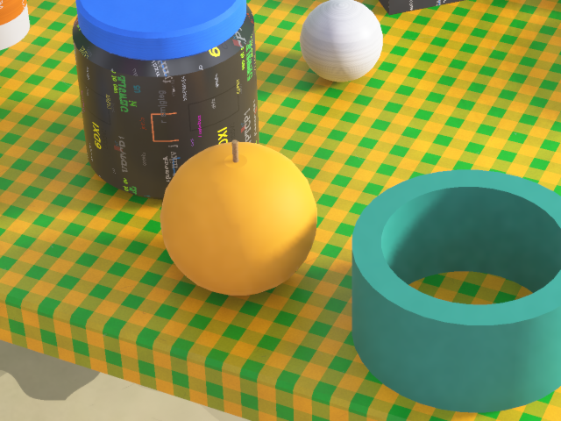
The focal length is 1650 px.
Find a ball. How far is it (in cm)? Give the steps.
Pixel: (341, 40)
Opposite edges: (300, 41), (382, 41)
Apparent span = 382 - 300 = 82 px
Real span: about 4.2 cm
Depth = focal length * real span / apparent span = 1650 * 4.2 / 82 = 84.5 cm
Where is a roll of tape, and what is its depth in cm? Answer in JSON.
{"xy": [455, 336], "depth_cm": 64.5}
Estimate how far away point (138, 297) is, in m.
0.730
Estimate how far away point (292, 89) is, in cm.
85.3
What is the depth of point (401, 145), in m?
0.813
